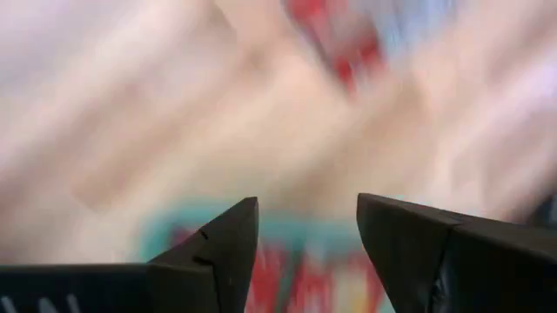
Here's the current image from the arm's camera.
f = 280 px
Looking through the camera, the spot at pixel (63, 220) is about 21cm away.
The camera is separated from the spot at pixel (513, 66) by 35cm.
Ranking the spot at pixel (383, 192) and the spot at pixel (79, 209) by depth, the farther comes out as the spot at pixel (383, 192).
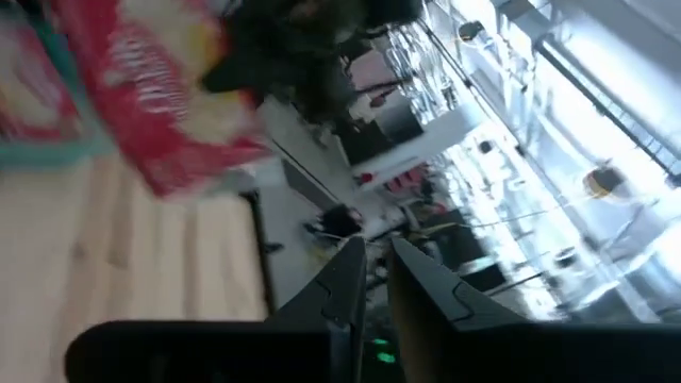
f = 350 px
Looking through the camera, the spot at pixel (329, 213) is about 374cm away.
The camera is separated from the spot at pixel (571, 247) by 411cm.
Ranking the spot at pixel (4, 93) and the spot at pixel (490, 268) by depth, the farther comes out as the spot at pixel (490, 268).
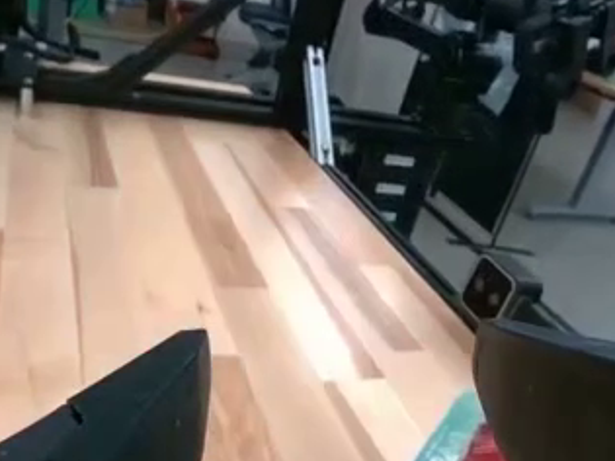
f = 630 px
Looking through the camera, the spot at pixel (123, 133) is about 70cm away.
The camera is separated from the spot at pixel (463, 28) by 86cm.
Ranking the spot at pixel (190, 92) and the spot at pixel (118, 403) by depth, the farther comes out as the spot at pixel (190, 92).
